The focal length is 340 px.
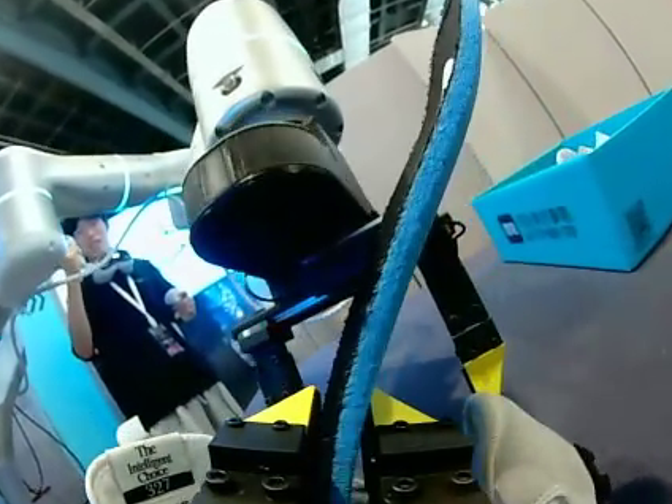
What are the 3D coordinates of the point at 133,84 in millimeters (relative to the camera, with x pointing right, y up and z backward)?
(-3011, 2526, -3859)

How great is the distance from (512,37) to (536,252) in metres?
2.096

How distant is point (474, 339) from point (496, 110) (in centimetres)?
202.2

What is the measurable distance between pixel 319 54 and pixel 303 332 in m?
5.288

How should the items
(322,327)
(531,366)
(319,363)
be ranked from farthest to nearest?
(322,327) > (319,363) > (531,366)

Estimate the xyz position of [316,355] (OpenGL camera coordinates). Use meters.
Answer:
(-0.052, -0.271, -0.843)

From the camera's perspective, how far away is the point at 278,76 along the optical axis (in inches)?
7.16

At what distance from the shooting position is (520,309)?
0.385 metres

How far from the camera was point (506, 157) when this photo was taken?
5.501 ft

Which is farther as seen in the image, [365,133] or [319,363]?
[365,133]

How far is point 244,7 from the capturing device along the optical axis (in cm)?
22.9

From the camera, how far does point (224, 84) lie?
0.185 m

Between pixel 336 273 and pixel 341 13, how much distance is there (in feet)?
18.329

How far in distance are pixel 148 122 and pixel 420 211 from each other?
19.185ft

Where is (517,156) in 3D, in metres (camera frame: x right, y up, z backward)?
(1.055, 0.572, -1.691)

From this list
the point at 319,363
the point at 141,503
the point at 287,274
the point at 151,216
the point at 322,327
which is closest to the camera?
the point at 141,503

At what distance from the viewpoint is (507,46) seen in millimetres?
1736

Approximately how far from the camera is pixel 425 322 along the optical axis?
1.916 feet

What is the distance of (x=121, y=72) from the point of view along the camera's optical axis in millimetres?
3477

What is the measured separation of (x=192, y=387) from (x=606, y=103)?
9.138 ft

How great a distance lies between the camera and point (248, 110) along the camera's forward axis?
176mm

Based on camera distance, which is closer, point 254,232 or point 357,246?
point 254,232

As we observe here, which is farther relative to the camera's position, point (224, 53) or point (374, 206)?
point (374, 206)
